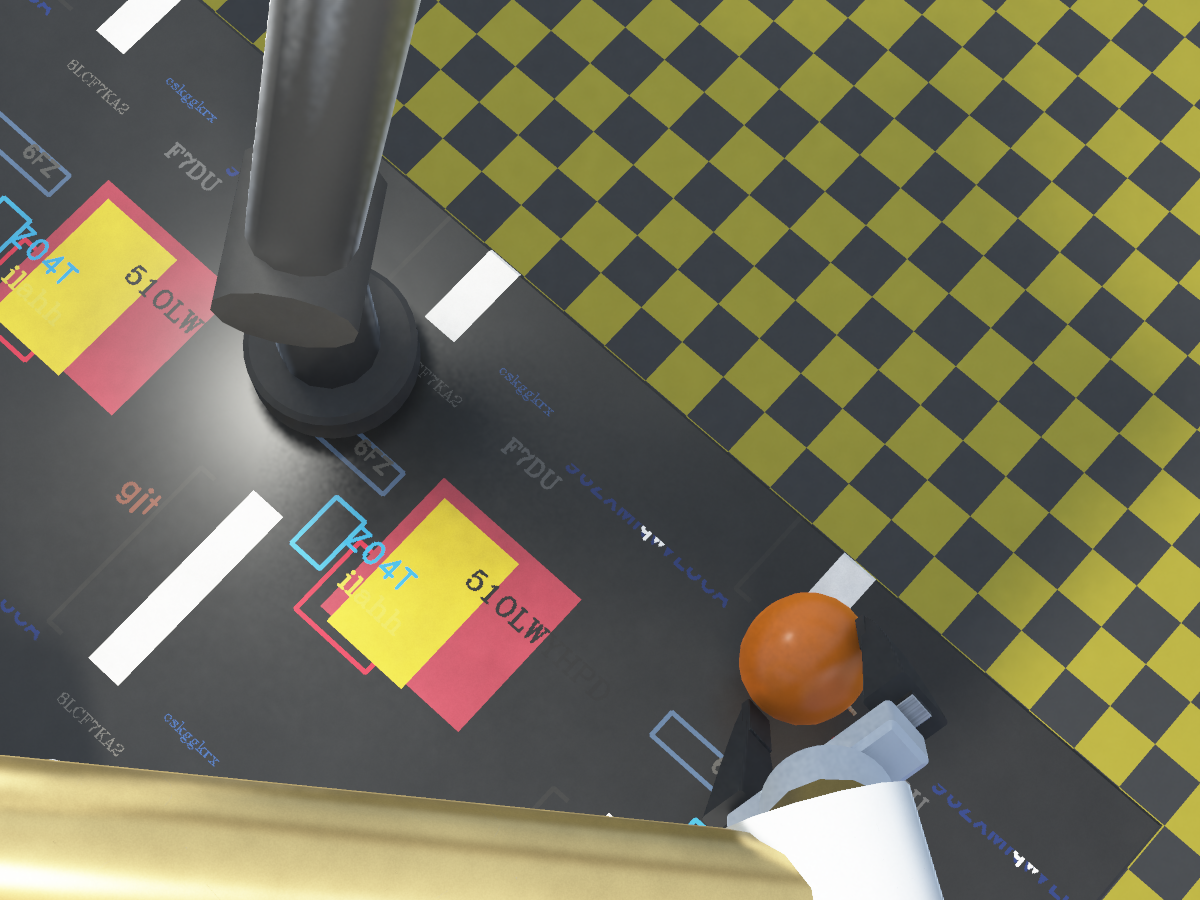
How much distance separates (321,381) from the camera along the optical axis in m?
1.46

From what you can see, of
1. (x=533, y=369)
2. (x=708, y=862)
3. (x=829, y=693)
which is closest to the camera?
(x=708, y=862)

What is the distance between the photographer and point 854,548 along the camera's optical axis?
90.96 inches

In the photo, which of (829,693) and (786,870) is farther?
(829,693)

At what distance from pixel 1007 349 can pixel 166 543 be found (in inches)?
44.33

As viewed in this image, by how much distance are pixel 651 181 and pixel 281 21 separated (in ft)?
4.67

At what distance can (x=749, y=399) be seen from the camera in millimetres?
2353

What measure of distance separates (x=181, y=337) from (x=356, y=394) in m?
0.13

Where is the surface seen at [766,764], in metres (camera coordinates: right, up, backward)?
(0.092, -0.174, -1.323)

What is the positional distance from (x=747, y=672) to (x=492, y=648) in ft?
0.59

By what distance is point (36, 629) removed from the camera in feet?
4.80

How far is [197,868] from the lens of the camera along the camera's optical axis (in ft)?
3.20

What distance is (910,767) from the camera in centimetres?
120.9

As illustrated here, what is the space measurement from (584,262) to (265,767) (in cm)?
104.4

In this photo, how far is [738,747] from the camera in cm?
132.1

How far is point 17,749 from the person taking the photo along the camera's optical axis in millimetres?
1441

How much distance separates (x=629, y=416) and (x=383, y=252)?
0.629 feet

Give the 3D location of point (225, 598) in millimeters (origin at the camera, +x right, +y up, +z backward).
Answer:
(-229, -91, -1468)

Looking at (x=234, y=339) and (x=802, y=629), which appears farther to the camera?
(x=234, y=339)

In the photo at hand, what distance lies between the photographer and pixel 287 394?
146.9 cm

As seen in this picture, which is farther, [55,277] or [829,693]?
[55,277]

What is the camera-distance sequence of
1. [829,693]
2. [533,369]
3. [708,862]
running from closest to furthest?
[708,862] < [829,693] < [533,369]

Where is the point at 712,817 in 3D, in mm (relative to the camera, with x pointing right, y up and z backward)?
(59, -194, -1263)
